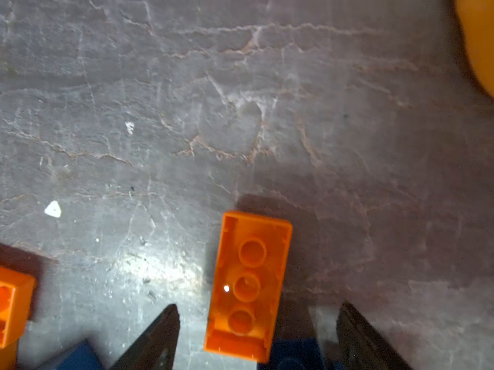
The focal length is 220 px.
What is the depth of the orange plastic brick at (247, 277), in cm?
10.0
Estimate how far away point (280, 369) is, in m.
0.10
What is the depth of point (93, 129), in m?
0.11
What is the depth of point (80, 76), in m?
0.11
